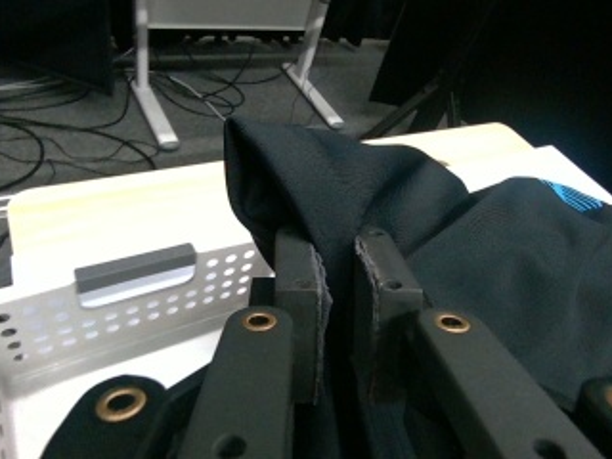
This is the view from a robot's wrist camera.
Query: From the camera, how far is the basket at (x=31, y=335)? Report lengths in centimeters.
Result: 26.2 centimeters
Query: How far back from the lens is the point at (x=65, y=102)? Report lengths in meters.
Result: 1.477 meters
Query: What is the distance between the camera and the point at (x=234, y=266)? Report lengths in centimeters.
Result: 31.9 centimeters
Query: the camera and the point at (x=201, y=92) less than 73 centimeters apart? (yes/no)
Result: no
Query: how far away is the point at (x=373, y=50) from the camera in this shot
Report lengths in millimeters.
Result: 2411 millimeters
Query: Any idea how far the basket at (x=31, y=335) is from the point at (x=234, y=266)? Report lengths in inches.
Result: 5.6 inches
